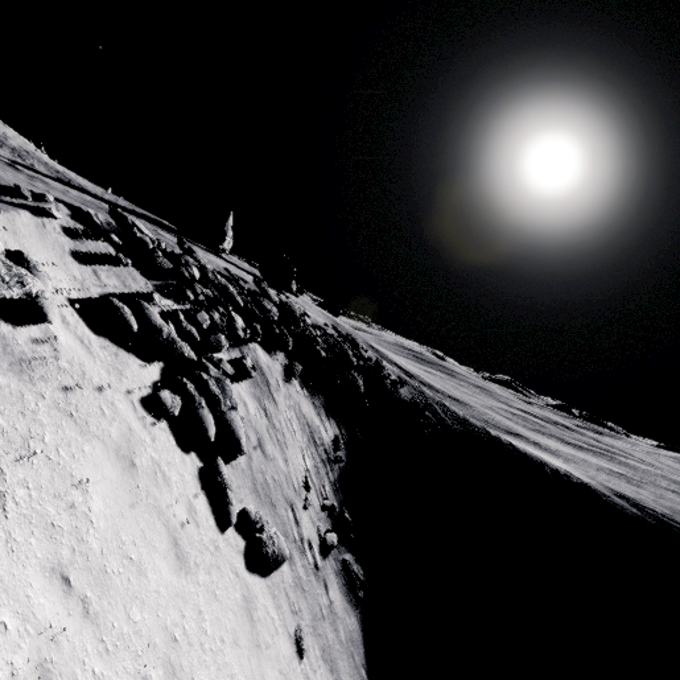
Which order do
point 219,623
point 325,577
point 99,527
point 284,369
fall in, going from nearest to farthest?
1. point 99,527
2. point 219,623
3. point 325,577
4. point 284,369

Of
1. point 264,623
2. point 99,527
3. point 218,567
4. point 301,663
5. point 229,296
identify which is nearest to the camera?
point 99,527

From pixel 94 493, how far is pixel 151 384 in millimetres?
4056

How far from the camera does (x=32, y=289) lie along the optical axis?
7864mm

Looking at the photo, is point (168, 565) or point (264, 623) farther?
point (264, 623)

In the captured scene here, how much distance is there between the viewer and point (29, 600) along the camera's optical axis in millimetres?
5197

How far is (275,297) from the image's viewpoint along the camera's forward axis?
83.3ft

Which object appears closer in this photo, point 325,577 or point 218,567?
point 218,567

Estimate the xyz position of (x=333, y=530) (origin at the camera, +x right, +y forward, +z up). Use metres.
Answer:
(-0.38, 18.23, -8.31)

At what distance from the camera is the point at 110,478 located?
7731 millimetres

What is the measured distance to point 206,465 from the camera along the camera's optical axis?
464 inches

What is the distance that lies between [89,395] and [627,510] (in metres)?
57.3

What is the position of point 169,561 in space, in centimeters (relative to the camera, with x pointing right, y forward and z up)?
(-354, 834, -457)

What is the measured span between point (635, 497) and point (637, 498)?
0.54m

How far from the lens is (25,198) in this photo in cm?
1049

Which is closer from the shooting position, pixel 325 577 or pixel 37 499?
pixel 37 499

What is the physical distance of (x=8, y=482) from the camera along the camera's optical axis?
577 centimetres

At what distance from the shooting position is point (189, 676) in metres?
7.44

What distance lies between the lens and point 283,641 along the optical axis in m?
11.3

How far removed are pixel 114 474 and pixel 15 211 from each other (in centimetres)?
710

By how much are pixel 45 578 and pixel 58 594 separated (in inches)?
12.4

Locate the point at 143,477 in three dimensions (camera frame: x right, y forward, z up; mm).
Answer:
(-4275, 8731, -2968)

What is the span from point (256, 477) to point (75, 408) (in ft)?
24.9
